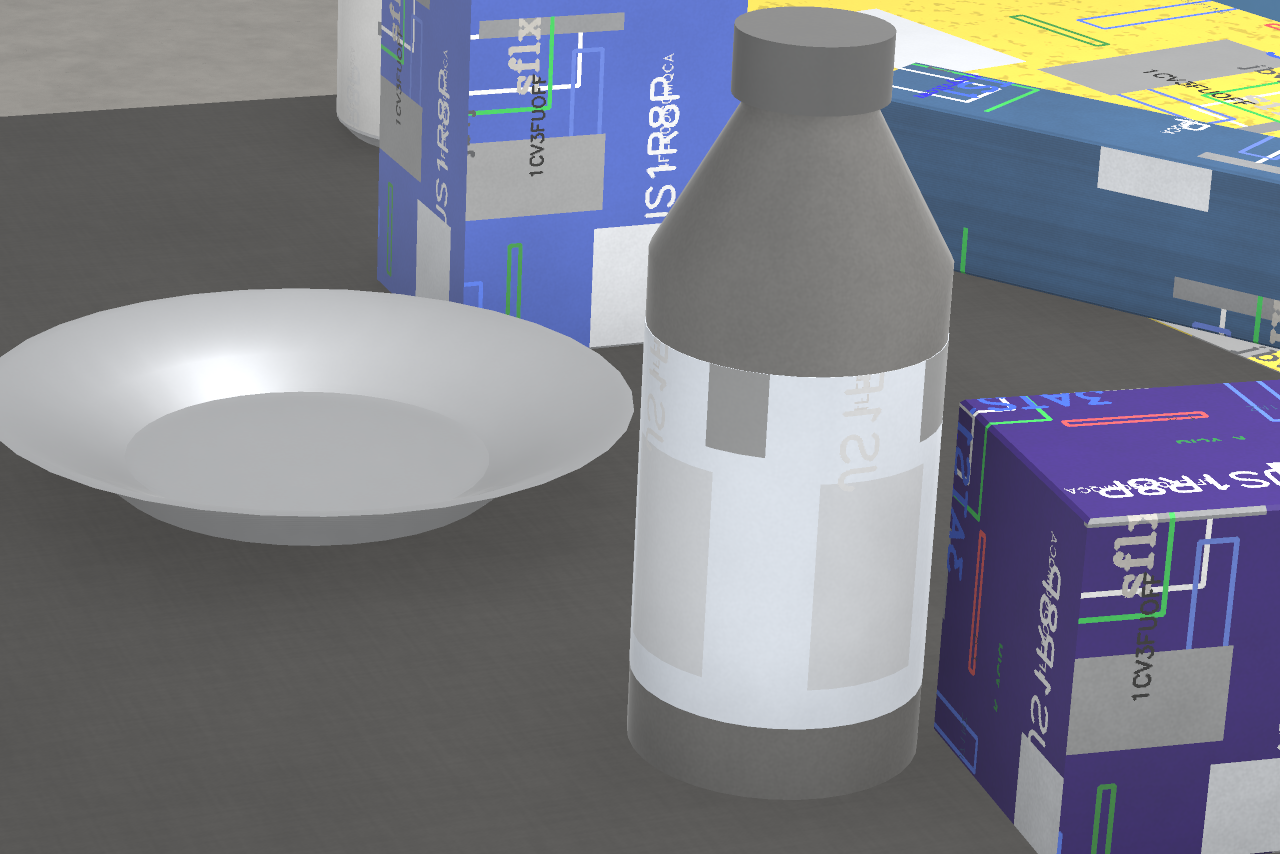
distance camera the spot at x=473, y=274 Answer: Its depth is about 0.901 m.
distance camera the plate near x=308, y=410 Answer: Its depth is about 0.860 m.
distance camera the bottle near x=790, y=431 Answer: Its depth is about 0.658 m.
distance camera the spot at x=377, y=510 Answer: Its depth is about 0.762 m.
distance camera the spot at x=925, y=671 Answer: Its depth is about 0.743 m.
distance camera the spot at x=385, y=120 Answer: Its depth is about 0.945 m.
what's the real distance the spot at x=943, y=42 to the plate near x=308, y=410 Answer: Looks like 0.435 m.
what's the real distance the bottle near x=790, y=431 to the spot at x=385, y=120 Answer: It's about 0.313 m.
